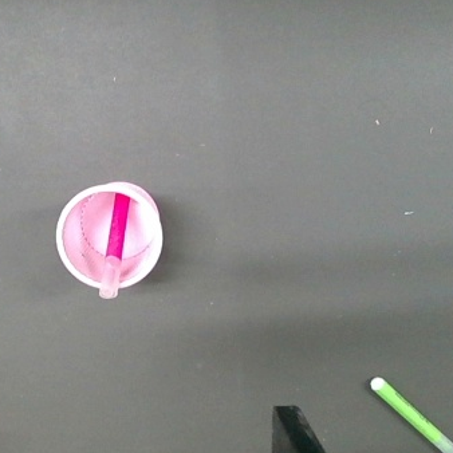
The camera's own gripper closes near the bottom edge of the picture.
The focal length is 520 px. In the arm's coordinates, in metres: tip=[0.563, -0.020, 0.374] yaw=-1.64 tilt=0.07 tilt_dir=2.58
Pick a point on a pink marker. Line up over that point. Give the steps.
Pink marker: at (111, 279)
Where the gripper would land: (154, 269)
Gap right in the picture ≈ -0.038 m
Gap up in the picture ≈ -0.010 m
Picture right, in the arm's axes = (cos(yaw), sin(yaw)) = (cos(-1.64), sin(-1.64)) = (-0.069, -0.998)
Picture up, in the arm's axes = (-sin(yaw), cos(yaw)) = (0.998, -0.069)
Move = gap right · picture right + gap up · picture up = -0.038 · (-0.069, -0.998) + (-0.010) · (0.998, -0.069) = (-0.007, 0.039) m
Goal = tip + move = (0.563, -0.020) + (-0.007, 0.039) = (0.556, 0.019) m
Length of the move = √((-0.007)² + 0.039²) = 0.040 m
Lined up already (within 0.02 m)? 0.040 ≥ 0.02, so no
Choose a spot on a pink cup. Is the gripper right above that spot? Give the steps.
Pink cup: at (85, 256)
Where the gripper would land: (154, 269)
Gap right in the picture ≈ -0.067 m
Gap up in the picture ≈ 0.004 m
Picture right, in the arm's axes = (cos(yaw), sin(yaw)) = (cos(-1.64), sin(-1.64)) = (-0.069, -0.998)
Picture up, in the arm's axes = (-sin(yaw), cos(yaw)) = (0.998, -0.069)
Move = gap right · picture right + gap up · picture up = -0.067 · (-0.069, -0.998) + 0.004 · (0.998, -0.069) = (0.009, 0.067) m
Goal = tip + move = (0.563, -0.020) + (0.009, 0.067) = (0.572, 0.047) m
Length of the move = √(0.009² + 0.067²) = 0.068 m
Lined up (within 0.02 m)? 0.068 ≥ 0.02, so no
